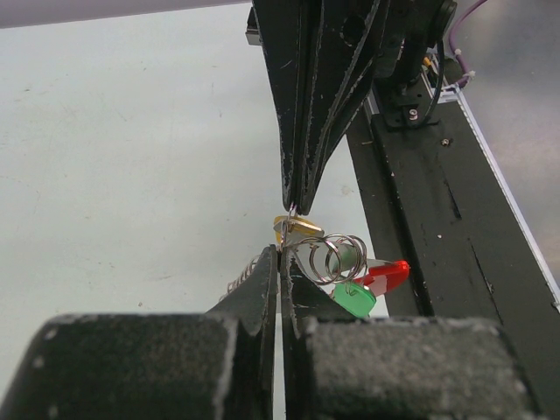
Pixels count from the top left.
For my depth test, please say which of the green key at (354,299) and the yellow key at (297,227) is the farther object.
green key

Okay, the spot at pixel (326,192) versus the spot at pixel (268,37): which one's closer to the camera?
spot at pixel (268,37)

Distance of the spot at pixel (300,73) from the lens, in cm? Leave out the unit.
13.2

Can you measure the green key at (354,299) to the yellow key at (297,227), in cm? Leave out the unit.
6.4

How much distance separates the camera from the spot at pixel (24,227), in cm? Leave out the unit.
39.7

Measure the spot at pixel (235,94) to the spot at pixel (24,227), straight line. Give it in cm. Leave out the unit.
31.5

Next, the distance between the spot at pixel (326,192) and the spot at pixel (142,181). Give it in cm. Leave out the unit.
22.8

